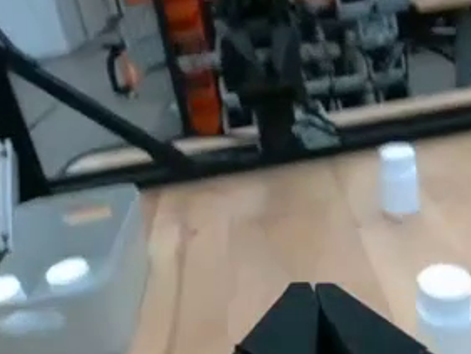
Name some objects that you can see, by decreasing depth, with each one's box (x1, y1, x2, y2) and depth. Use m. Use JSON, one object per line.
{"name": "white plastic bottle", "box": [379, 143, 421, 218], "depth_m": 0.576}
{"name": "white plastic bottle", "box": [45, 257, 91, 292], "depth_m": 0.465}

